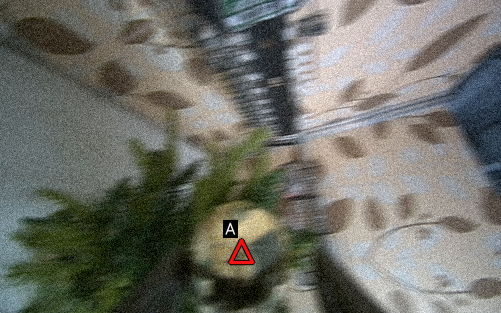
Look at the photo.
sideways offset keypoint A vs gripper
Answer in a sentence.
The left/right gap between the gripper fingers and keypoint A measures 0.4 centimetres left.

